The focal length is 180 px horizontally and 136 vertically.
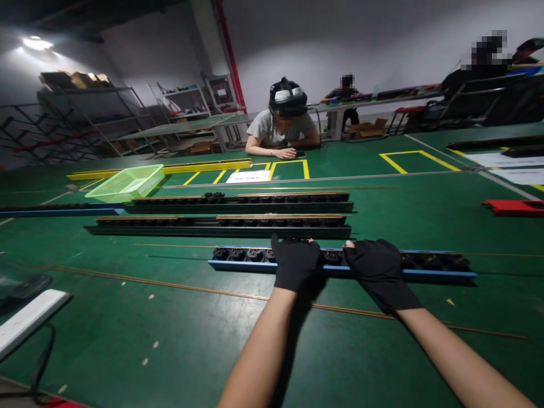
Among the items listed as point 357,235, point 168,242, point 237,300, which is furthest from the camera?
point 168,242

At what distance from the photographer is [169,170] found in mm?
1043

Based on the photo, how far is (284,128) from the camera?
1132mm

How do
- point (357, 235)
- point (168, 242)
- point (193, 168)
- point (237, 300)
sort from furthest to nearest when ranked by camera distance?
point (193, 168) → point (168, 242) → point (357, 235) → point (237, 300)

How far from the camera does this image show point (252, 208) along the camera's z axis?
0.609 meters

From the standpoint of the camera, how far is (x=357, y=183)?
2.324 ft

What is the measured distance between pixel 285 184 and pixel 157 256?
1.839ft

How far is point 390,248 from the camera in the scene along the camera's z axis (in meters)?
0.359

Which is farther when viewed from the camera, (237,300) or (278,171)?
(278,171)

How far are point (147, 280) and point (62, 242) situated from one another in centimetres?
50.1

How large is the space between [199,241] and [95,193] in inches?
28.57

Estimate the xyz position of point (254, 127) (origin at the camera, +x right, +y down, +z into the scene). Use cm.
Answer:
(-11.0, -61.8, 106.7)

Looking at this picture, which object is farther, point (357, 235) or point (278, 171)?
point (278, 171)

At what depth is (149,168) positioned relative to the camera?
1100mm

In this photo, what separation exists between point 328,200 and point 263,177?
398 mm

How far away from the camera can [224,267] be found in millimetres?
409

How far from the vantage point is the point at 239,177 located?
0.906m

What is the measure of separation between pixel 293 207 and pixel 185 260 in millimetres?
385

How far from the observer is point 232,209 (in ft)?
2.008

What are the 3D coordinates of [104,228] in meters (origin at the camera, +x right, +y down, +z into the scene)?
(-0.607, 0.119, 0.597)

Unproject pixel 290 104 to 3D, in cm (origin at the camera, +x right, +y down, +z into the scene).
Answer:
(9.1, -65.7, 88.4)

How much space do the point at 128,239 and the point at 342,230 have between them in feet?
2.272

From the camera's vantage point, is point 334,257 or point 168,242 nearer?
point 334,257
